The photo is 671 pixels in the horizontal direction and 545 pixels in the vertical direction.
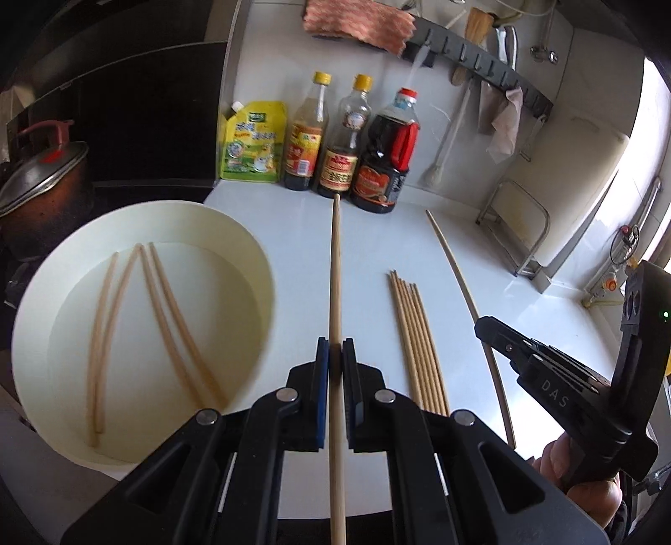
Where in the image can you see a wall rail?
(482, 71)

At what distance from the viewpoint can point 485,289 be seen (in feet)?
1.38

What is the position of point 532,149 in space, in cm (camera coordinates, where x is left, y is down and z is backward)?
(-48.9, -32.5, -43.0)

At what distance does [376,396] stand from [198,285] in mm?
240

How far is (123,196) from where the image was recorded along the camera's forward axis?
1.235 feet

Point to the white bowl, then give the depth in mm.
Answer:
(251, 252), 247 mm

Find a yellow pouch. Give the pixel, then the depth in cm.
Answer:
(251, 143), 45.3 cm

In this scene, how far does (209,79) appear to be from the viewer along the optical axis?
0.30 m

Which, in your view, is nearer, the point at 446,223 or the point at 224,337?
the point at 224,337

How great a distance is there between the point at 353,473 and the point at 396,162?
0.48 m

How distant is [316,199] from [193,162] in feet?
0.87

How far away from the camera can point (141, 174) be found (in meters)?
0.41

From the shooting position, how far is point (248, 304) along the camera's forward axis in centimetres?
25.3

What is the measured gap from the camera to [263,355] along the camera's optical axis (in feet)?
0.52

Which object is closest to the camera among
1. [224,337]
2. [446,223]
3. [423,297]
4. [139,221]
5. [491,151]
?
[224,337]

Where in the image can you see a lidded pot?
(37,180)

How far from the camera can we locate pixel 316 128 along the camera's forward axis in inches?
16.08

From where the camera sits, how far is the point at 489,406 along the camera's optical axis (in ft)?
0.82

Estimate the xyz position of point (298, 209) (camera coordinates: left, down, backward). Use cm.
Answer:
(6.6, -12.9, -45.0)

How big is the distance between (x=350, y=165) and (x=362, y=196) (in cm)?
6.6

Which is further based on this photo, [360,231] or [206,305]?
[360,231]
